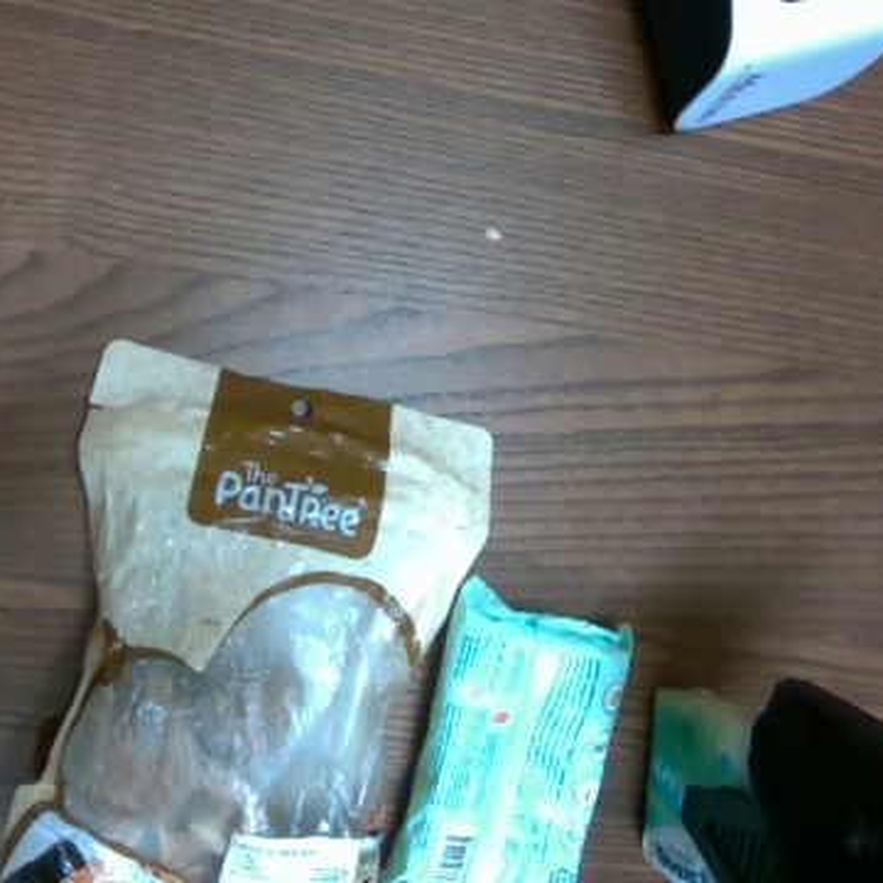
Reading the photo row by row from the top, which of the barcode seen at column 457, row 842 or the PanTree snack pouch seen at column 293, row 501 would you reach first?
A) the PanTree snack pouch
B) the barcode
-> A) the PanTree snack pouch
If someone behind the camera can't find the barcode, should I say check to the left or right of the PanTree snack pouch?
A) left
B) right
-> B) right
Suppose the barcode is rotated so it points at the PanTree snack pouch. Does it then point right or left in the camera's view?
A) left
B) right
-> A) left
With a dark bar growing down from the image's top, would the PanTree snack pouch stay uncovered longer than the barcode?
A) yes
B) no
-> B) no
